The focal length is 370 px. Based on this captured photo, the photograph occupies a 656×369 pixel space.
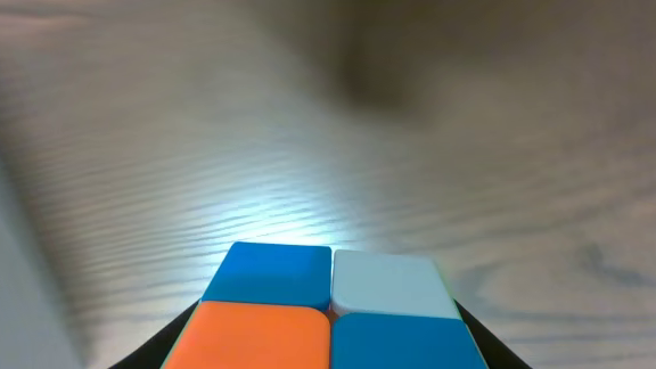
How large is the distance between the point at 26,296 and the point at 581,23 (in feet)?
1.138

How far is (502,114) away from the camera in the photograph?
0.621ft

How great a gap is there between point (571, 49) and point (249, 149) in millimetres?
169

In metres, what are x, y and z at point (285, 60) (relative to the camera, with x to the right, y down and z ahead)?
(-0.021, -0.062, 0.185)

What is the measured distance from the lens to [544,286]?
8.49 inches

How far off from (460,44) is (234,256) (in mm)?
155

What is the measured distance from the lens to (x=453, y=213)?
20.5 cm

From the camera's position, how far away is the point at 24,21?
0.600ft

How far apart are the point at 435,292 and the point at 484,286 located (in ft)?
0.530

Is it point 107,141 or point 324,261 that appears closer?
point 324,261

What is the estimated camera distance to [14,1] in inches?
7.11

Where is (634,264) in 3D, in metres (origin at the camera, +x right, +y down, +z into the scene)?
(0.176, 0.046, 0.210)

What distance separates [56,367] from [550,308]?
31.8 cm

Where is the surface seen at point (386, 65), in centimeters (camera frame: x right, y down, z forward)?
(2.9, -5.9, 18.4)

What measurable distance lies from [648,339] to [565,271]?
0.073m

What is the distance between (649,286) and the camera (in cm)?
21.4

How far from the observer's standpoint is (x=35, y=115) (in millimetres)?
196

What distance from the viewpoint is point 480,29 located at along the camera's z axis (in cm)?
17.9

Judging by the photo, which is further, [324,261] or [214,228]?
[214,228]

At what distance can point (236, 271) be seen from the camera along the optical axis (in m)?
0.078

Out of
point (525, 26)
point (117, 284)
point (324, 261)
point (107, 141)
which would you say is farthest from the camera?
point (117, 284)

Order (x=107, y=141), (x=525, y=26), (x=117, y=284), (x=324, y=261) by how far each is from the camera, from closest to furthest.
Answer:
(x=324, y=261) → (x=525, y=26) → (x=107, y=141) → (x=117, y=284)

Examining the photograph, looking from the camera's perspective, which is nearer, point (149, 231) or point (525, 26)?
point (525, 26)
